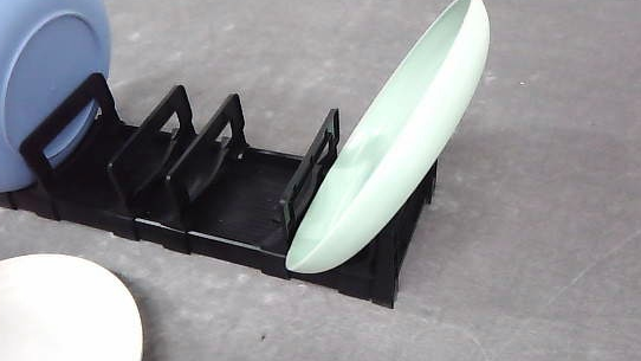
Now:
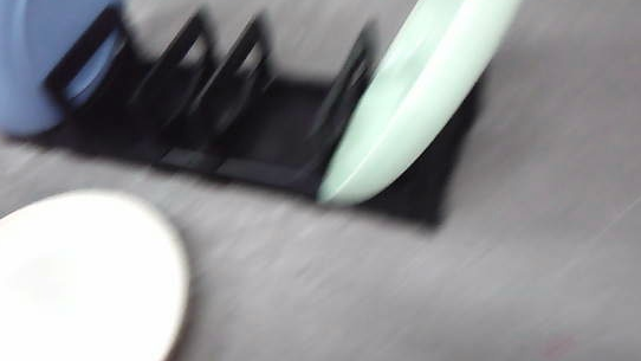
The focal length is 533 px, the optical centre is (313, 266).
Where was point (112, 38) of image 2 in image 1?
[92, 105]
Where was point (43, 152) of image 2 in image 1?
[10, 210]
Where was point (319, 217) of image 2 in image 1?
[281, 285]
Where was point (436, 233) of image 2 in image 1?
[391, 304]
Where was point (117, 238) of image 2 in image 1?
[79, 298]
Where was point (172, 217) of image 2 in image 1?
[134, 280]
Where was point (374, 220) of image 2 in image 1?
[333, 290]
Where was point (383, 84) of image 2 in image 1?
[347, 163]
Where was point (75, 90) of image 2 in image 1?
[50, 153]
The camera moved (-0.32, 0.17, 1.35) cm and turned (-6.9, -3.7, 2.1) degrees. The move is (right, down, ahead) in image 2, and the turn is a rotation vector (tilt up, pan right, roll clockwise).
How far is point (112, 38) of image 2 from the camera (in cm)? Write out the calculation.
In image 1: (92, 105)
Lens distortion: small
Corrected for the turn = (92, 105) rotated by (6.9, 3.7, -2.1) degrees = (116, 45)
Parallax in y = 45 − 38 = 7 px, too small to triangulate
Depth ≈ 45.6 cm
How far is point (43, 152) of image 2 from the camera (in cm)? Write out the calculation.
In image 1: (10, 210)
Lens distortion: small
Corrected for the turn = (10, 210) rotated by (6.9, 3.7, -2.1) degrees = (46, 157)
Parallax in y = 157 − 152 = 5 px, too small to triangulate
Depth ≈ 47.2 cm
